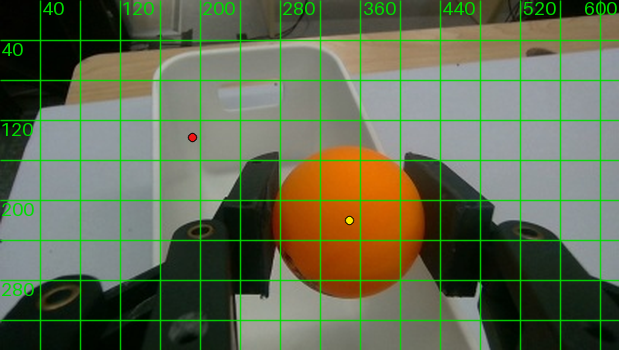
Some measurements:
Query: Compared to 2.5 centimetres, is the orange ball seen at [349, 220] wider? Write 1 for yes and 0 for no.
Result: 1
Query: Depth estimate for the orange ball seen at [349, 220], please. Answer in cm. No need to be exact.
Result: 8 centimetres
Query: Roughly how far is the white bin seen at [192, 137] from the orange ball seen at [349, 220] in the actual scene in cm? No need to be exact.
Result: 16 centimetres
